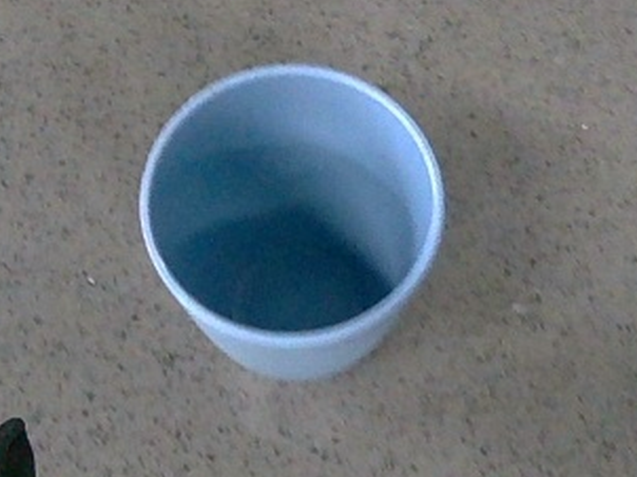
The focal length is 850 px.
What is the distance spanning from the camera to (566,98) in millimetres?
352

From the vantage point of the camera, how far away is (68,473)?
0.938ft

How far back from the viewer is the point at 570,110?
35.0 centimetres

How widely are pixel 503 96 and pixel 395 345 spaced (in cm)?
11.7

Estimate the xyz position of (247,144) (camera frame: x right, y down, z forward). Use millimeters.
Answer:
(-21, -28, 251)

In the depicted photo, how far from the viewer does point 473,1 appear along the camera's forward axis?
371 mm

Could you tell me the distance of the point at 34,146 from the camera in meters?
0.336

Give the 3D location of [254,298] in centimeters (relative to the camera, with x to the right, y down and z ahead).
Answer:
(-2.4, 2.2, 30.9)

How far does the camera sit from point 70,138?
338 millimetres

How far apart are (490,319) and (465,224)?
0.039 metres

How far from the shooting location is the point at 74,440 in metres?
0.290

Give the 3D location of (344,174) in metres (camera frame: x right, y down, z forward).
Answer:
(0.008, -0.020, 0.270)

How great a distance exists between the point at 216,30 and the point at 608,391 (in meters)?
0.214

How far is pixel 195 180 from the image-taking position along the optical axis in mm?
242

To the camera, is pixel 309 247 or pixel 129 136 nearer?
pixel 309 247

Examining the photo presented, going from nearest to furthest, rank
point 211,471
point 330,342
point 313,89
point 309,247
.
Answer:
point 330,342, point 313,89, point 211,471, point 309,247

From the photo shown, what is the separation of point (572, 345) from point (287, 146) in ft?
0.437

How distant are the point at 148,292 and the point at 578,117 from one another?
0.613 feet

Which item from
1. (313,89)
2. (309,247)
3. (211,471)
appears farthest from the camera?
(309,247)

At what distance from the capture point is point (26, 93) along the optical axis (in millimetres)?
347

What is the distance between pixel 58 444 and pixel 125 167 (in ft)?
0.361

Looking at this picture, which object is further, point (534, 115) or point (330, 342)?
point (534, 115)

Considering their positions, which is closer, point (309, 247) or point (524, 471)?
point (524, 471)
